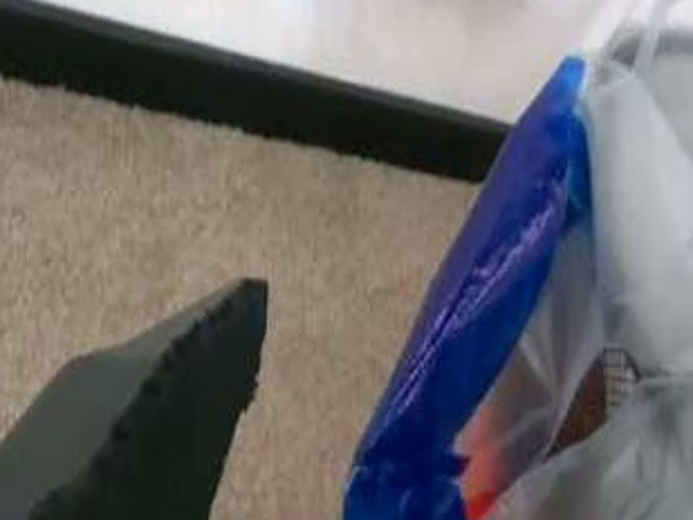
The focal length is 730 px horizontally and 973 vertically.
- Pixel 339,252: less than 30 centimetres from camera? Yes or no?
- No
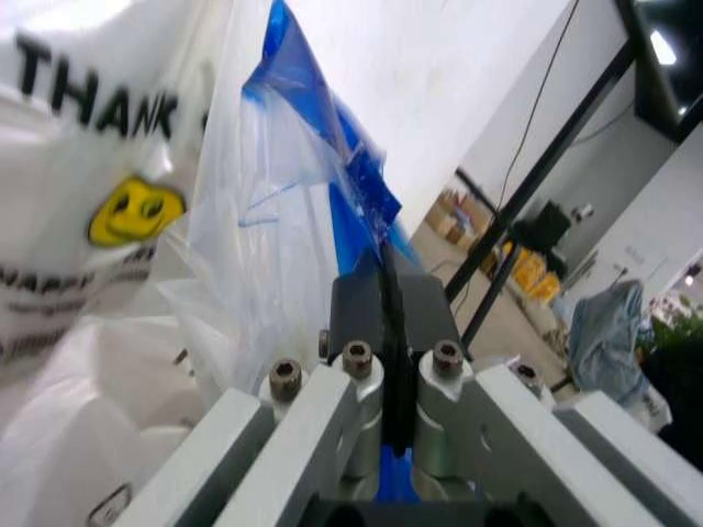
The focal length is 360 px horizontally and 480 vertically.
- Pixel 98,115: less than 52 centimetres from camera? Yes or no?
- Yes
